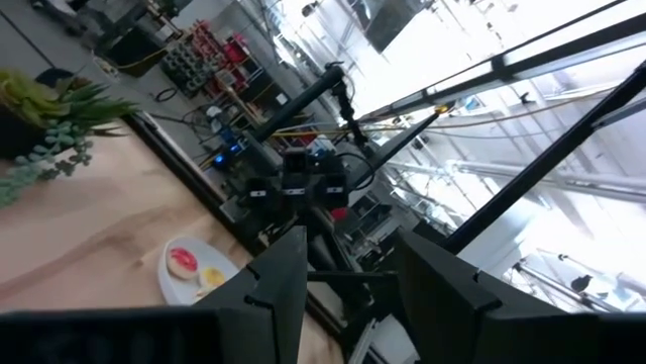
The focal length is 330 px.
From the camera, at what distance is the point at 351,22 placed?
14.931 ft

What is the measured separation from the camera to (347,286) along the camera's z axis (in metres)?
0.877

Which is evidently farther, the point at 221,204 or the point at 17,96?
the point at 221,204

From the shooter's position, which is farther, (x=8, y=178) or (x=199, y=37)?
(x=199, y=37)

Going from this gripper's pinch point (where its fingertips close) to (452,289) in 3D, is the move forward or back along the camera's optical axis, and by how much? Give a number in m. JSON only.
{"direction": "back", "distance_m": 0.041}

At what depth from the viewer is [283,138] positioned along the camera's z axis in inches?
48.53

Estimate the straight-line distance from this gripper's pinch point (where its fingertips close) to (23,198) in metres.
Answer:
0.399

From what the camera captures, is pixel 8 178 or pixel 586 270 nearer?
pixel 8 178

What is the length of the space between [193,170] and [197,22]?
4255 mm

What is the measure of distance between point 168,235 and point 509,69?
3.362 metres

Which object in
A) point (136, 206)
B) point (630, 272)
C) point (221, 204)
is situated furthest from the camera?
point (630, 272)

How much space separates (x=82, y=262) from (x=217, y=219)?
39.2 cm

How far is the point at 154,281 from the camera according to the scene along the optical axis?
412 mm

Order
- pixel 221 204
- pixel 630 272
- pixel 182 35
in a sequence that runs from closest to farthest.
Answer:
pixel 221 204 < pixel 630 272 < pixel 182 35

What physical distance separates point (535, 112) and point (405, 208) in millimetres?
1916

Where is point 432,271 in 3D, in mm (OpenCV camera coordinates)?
(25, 20, 77)

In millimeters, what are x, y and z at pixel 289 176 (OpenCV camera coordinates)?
(-70, -18, 622)

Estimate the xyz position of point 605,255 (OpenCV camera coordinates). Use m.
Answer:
(3.032, 0.754, 3.509)

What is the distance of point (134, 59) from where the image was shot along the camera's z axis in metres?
3.300

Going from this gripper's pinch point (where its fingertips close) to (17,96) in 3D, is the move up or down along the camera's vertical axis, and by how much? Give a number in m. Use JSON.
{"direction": "up", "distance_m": 0.110}

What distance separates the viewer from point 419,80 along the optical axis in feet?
13.783

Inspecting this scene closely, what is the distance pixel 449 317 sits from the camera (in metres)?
0.070

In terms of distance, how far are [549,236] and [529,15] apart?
258.1 cm

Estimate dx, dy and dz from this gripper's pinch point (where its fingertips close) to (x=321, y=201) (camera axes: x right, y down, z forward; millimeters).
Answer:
(-18, 10, 489)

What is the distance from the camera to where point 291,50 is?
4.515m

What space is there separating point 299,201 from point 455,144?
14.079 feet

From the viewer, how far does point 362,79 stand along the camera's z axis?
4614mm
